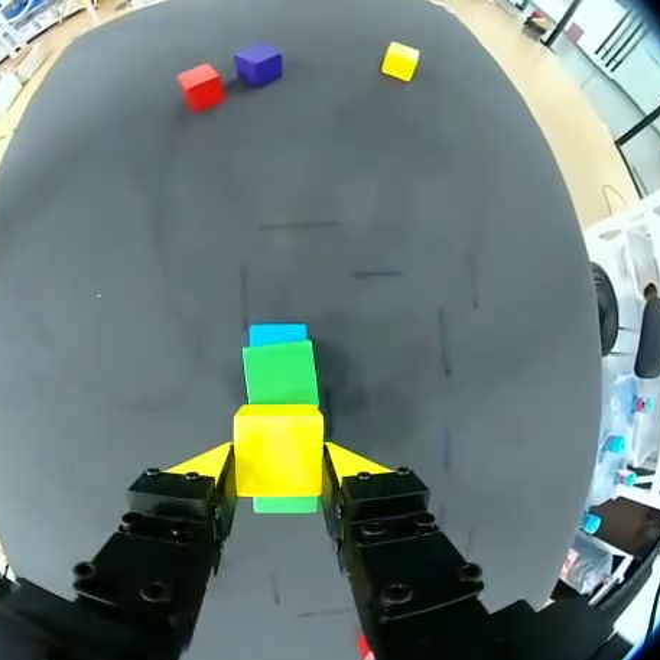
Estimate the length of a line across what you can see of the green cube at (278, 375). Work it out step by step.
Physical span ≈ 3.0 cm
Endpoints: (246, 379), (315, 372)
Span in the image = √((315 - 246)² + (379 - 372)²) = 69 px
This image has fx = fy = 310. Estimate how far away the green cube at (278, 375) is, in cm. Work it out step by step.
Depth = focal length × physical span / span in the image = 310 × 3.0 / 69 = 13.5 cm
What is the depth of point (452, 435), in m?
0.181
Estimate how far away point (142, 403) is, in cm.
18.5
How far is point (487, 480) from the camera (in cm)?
17.8
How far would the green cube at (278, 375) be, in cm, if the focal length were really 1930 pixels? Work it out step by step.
Depth = focal length × physical span / span in the image = 1930 × 3.0 / 69 = 83.9 cm
